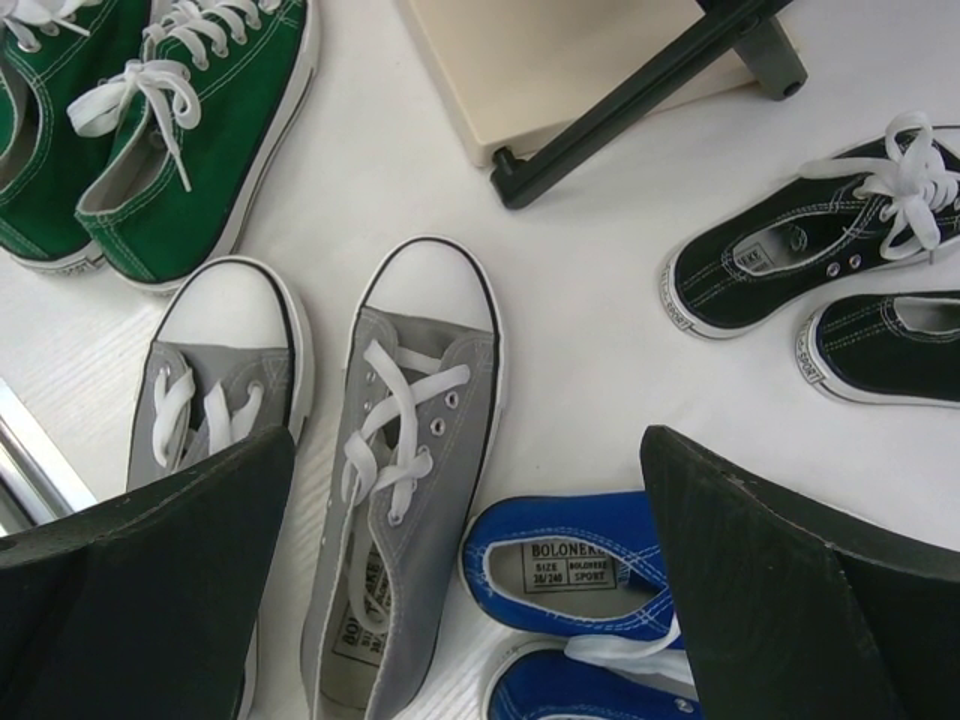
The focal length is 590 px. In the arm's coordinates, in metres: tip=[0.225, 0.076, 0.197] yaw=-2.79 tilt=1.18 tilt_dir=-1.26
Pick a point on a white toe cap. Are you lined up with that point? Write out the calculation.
White toe cap: at (431, 281)
Spot straight below the gripper: (440, 493)
Gap right in the image: about -0.007 m
Gap up in the image: about 0.112 m
Image right, in the arm's axes = (cos(yaw), sin(yaw)) = (cos(-2.79), sin(-2.79)) = (-0.939, -0.344)
Image up, in the arm's axes = (-sin(yaw), cos(yaw)) = (0.344, -0.939)
Move = gap right * image right + gap up * image up = -0.007 * (-0.939, -0.344) + 0.112 * (0.344, -0.939) = (0.045, -0.103) m
New position = tip + move = (0.225, 0.076) + (0.045, -0.103) = (0.270, -0.027) m
Distance to move = sqrt(0.045^2 + (-0.103)^2) = 0.112 m
Lined up (within 0.02 m)? 0.112 >= 0.02, so no
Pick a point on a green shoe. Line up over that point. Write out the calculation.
Green shoe: at (191, 173)
Spot straight below the gripper: (440, 493)
Gap right in the image: about -0.135 m
Gap up in the image: about 0.163 m
Image right, in the arm's axes = (cos(yaw), sin(yaw)) = (cos(-2.79), sin(-2.79)) = (-0.939, -0.344)
Image up, in the arm's axes = (-sin(yaw), cos(yaw)) = (0.344, -0.939)
Move = gap right * image right + gap up * image up = -0.135 * (-0.939, -0.344) + 0.163 * (0.344, -0.939) = (0.183, -0.107) m
New position = tip + move = (0.225, 0.076) + (0.183, -0.107) = (0.408, -0.031) m
Distance to move = sqrt(0.183^2 + (-0.107)^2) = 0.212 m
Lined up before moving (within 0.02 m)? 0.212 >= 0.02, so no
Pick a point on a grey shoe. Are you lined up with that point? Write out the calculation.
Grey shoe: at (228, 371)
Spot straight below the gripper: (440, 493)
Gap right in the image: about -0.105 m
Gap up in the image: about 0.059 m
Image right, in the arm's axes = (cos(yaw), sin(yaw)) = (cos(-2.79), sin(-2.79)) = (-0.939, -0.344)
Image up, in the arm's axes = (-sin(yaw), cos(yaw)) = (0.344, -0.939)
Move = gap right * image right + gap up * image up = -0.105 * (-0.939, -0.344) + 0.059 * (0.344, -0.939) = (0.119, -0.019) m
New position = tip + move = (0.225, 0.076) + (0.119, -0.019) = (0.344, 0.057) m
Distance to move = sqrt(0.119^2 + (-0.019)^2) = 0.121 m
Lined up (within 0.02 m)? 0.121 >= 0.02, so no
